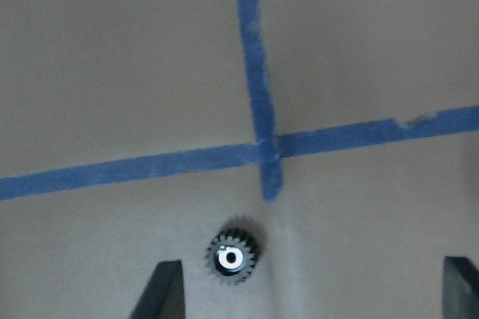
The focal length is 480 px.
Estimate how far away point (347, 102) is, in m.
0.20
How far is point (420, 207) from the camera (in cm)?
19.8
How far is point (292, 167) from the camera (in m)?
0.20
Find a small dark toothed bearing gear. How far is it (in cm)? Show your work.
Pixel: (233, 251)
Edge pixels: (221, 278), (245, 230)
Size in the image = sqrt((245 - 221)^2 + (278 - 230)^2) = 54 px
Real size ≈ 2.4 cm
Depth = focal length * real size / size in the image = 480 * 2.4 / 54 = 21.3 cm
